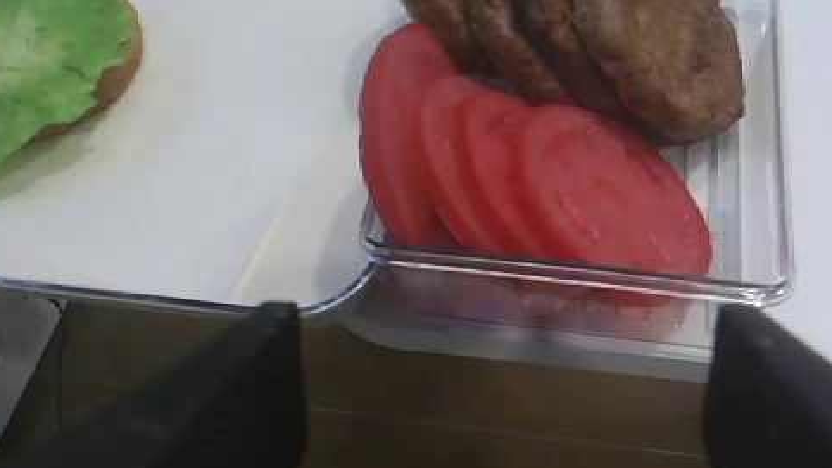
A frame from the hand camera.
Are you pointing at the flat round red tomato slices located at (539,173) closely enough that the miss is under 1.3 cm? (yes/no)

No

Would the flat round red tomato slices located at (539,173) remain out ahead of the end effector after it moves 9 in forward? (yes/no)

No

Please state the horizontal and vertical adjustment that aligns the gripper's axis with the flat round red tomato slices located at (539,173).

Right by 1.1 cm, then down by 2.7 cm

